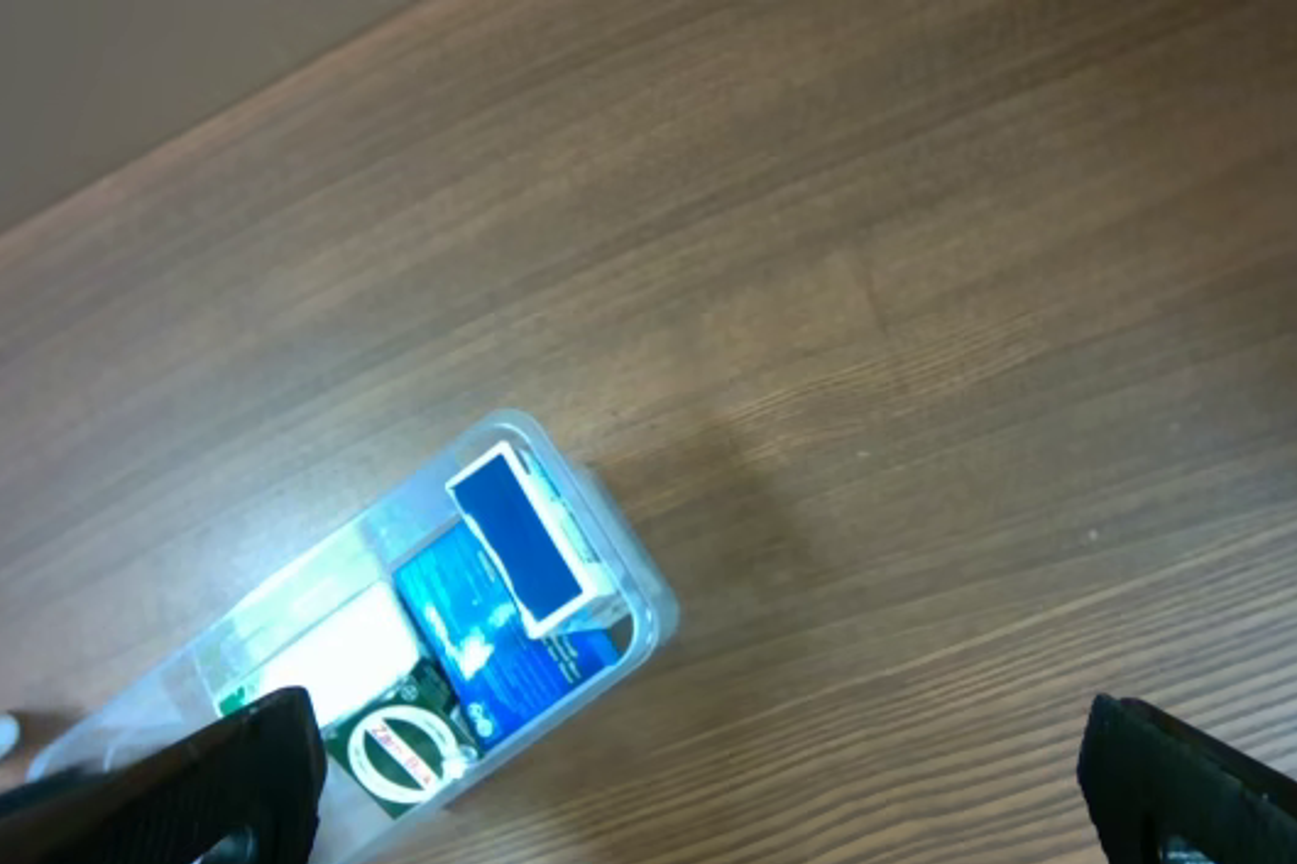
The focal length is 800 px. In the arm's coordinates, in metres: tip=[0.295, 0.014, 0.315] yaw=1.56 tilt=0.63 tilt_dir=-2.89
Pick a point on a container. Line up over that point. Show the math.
Container: pixel (314, 635)
Spot straight below the gripper: (841, 613)
Offset right in the picture ≈ -0.289 m
Offset up in the picture ≈ -0.015 m
Picture right, in the arm's axes = (cos(yaw), sin(yaw)) = (cos(1.56), sin(1.56)) = (0.011, 1.000)
Picture up, in the arm's axes = (-sin(yaw), cos(yaw)) = (-1.000, 0.011)
Move = offset right * picture right + offset up * picture up = -0.289 * (0.011, 1.000) + (-0.015) * (-1.000, 0.011) = (0.012, -0.289) m
Goal = tip + move = (0.295, 0.014) + (0.012, -0.289) = (0.307, -0.275) m
Length of the move = sqrt(0.012^2 + (-0.289)^2) = 0.289 m
Lined up before moving (within 0.02 m)? 0.289 >= 0.02, so no
